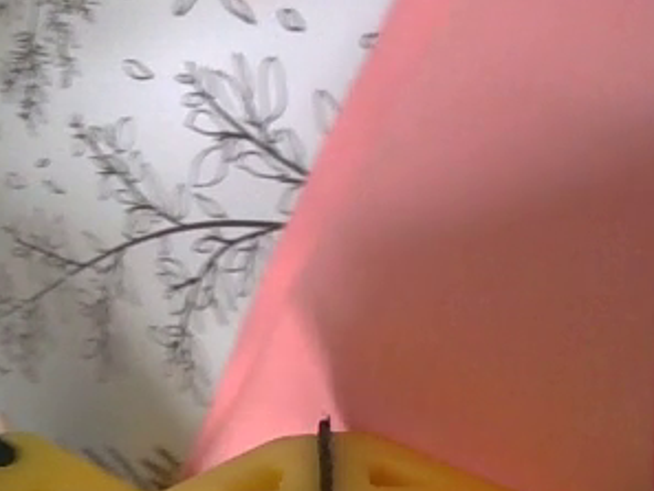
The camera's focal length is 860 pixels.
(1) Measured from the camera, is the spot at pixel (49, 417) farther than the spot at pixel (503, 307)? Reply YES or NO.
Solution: YES
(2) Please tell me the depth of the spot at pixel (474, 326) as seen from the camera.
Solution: 3 inches
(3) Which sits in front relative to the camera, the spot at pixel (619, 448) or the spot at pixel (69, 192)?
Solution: The spot at pixel (619, 448)
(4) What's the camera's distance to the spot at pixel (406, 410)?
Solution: 4 inches
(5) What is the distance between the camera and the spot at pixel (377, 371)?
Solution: 4 inches
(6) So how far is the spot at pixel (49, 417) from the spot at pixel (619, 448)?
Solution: 5 inches
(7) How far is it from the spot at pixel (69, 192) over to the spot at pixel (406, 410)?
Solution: 3 inches
